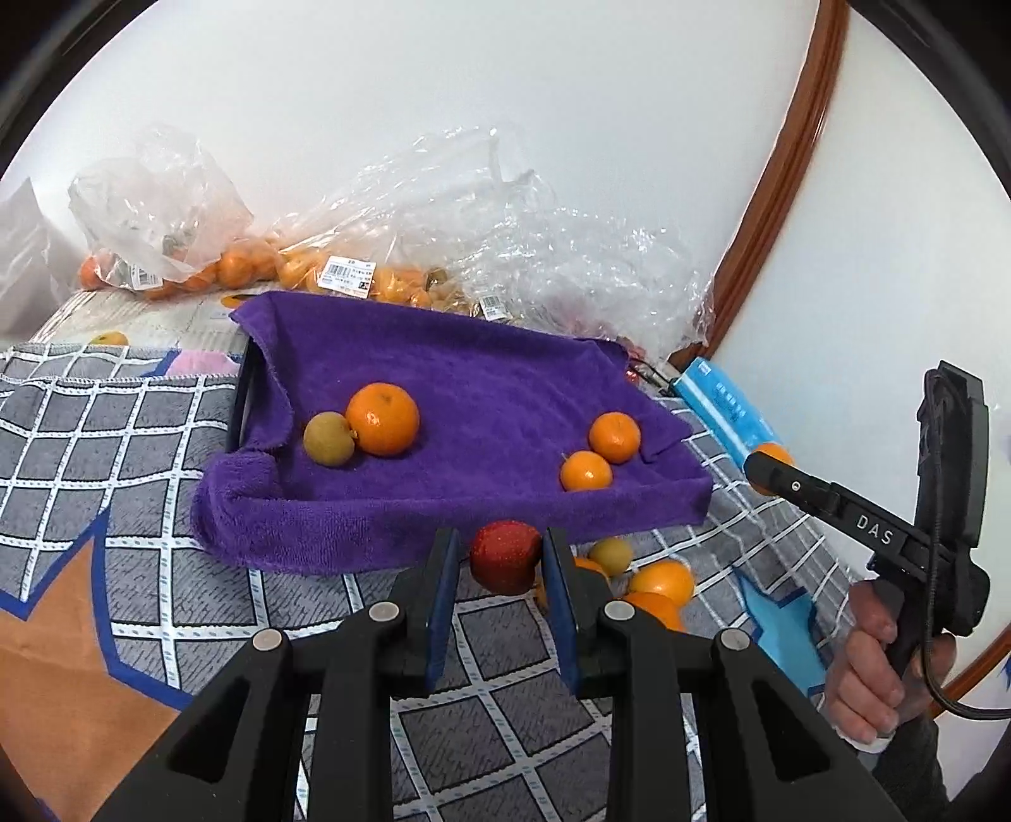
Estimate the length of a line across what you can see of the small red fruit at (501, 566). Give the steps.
Actual size ≈ 2.4 cm
Edges: (495, 594), (512, 520)
Apparent size = √((512 - 495)² + (594 - 520)²) = 76 px
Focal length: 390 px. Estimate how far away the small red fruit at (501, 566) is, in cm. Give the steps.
Distance from the camera = focal length · actual size / apparent size = 390 · 2.4 / 76 = 12.3 cm
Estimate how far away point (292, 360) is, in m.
0.236
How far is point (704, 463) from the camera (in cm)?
38.1
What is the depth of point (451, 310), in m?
0.377
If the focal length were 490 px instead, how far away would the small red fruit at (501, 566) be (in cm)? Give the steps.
Distance from the camera = focal length · actual size / apparent size = 490 · 2.4 / 76 = 15.5 cm
